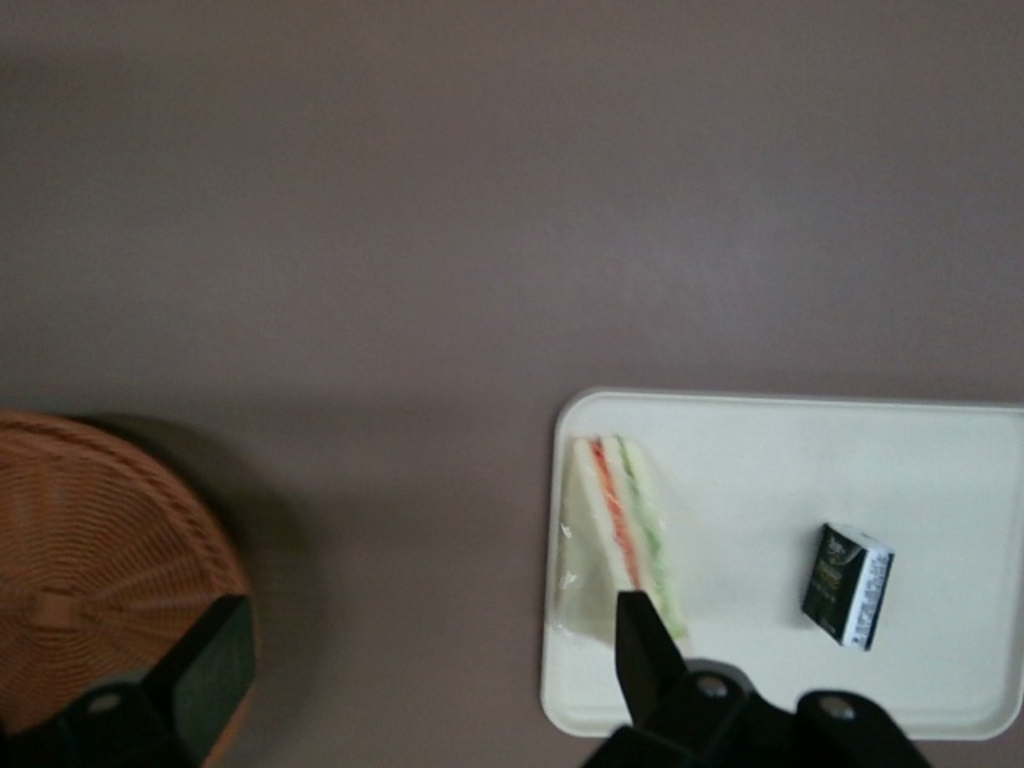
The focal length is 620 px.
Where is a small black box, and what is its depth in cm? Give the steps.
Position in the image: (847, 584)
Opposite edges: (833, 639), (860, 535)
Size in the image = √((860 - 833)² + (639 - 535)²) = 107 px
Physical size ≈ 7.5 cm
Depth = focal length × physical size / size in the image = 620 × 7.5 / 107 = 43.5 cm
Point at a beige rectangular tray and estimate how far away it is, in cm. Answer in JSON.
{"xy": [944, 464], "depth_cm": 46.7}
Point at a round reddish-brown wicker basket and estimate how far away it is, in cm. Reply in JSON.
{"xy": [80, 560], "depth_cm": 43.0}
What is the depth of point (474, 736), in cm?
47.8
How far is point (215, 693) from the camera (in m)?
0.133
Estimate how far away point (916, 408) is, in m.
0.461
